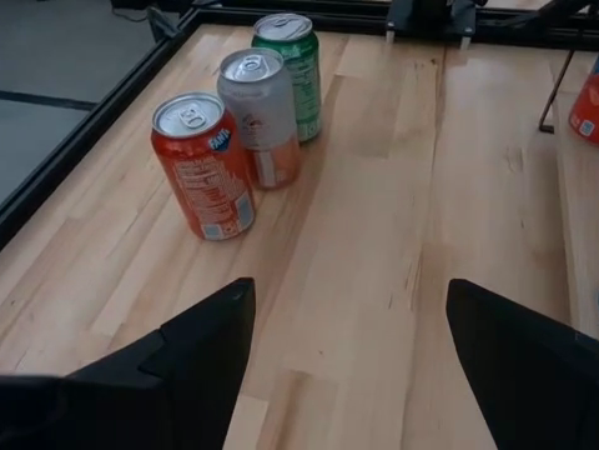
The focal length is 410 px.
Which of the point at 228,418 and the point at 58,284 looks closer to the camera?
the point at 228,418

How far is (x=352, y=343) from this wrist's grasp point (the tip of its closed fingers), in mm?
213

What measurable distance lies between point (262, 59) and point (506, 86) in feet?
1.10

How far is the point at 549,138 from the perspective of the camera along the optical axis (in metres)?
0.43

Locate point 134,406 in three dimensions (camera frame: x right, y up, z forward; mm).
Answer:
(-20, -22, 50)

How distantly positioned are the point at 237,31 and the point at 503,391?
26.68 inches

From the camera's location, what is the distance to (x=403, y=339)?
1.003 feet

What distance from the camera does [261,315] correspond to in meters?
0.33

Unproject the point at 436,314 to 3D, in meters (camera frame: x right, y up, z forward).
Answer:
(0.109, -0.071, 0.316)

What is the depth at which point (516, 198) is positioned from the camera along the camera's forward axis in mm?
385

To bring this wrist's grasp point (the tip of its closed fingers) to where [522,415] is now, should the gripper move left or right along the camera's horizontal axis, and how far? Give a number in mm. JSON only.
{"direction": "right", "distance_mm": 26}

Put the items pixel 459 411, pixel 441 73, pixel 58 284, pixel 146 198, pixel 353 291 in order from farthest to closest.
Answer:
pixel 441 73 → pixel 146 198 → pixel 58 284 → pixel 353 291 → pixel 459 411

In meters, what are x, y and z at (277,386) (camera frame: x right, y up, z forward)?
(-0.015, -0.117, 0.291)

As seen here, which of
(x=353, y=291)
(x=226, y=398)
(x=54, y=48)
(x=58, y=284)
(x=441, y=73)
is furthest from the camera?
(x=54, y=48)

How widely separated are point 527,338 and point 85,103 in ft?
7.96

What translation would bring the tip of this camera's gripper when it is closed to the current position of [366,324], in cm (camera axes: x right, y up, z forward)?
(3.8, -5.8, 20.8)

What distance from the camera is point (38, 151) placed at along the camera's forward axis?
1.88 metres

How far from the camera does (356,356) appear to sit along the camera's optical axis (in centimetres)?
30.0

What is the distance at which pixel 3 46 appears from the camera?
8.482 ft

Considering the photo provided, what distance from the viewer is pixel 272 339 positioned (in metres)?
0.32

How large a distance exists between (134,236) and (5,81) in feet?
8.38

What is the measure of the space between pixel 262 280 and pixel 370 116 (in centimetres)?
25.0

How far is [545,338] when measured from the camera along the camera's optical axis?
0.226 feet

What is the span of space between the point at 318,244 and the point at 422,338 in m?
0.12

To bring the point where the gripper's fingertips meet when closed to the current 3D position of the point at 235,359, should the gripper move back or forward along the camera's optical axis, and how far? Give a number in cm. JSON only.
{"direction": "back", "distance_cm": 2.1}

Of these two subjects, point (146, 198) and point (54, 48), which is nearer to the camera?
point (146, 198)

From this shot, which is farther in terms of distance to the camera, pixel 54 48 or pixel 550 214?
pixel 54 48
